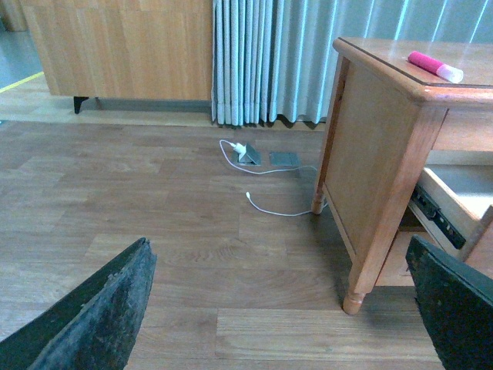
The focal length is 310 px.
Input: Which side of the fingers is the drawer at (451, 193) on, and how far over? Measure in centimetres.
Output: Estimate: 27.2 centimetres to the right.
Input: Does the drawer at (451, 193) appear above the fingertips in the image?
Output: Yes.
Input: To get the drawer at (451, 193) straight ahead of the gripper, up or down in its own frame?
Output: Go down.
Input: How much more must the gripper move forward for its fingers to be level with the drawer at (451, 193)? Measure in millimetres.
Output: About 280 millimetres.
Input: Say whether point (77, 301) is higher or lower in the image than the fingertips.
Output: In the image, point (77, 301) appears lower than the fingertips.
